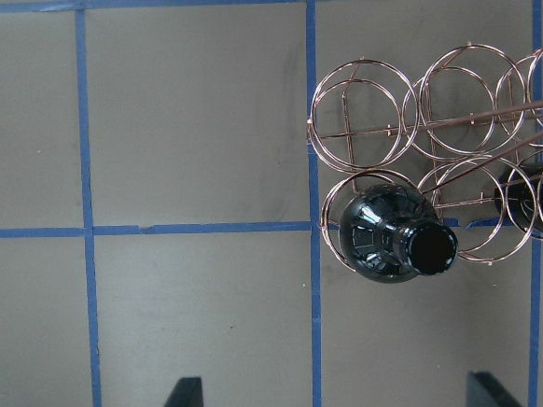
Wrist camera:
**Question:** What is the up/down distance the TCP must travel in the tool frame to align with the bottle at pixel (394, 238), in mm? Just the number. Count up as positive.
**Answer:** 43

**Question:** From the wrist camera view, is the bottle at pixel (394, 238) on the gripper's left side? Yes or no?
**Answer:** no

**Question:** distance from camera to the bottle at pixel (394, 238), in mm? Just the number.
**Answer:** 240

